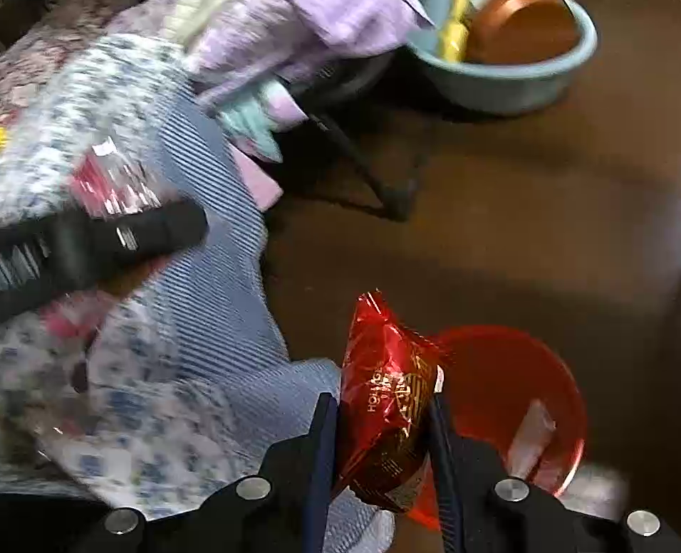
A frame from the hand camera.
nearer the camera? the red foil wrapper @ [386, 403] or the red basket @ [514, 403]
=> red foil wrapper
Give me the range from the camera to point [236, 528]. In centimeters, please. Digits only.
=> 6.8
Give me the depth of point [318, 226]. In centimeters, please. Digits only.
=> 82.7
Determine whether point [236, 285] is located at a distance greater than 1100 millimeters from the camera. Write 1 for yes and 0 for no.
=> 0
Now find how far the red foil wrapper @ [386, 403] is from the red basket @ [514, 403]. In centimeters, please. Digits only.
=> 43.7
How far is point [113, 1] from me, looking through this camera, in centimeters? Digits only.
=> 127.5
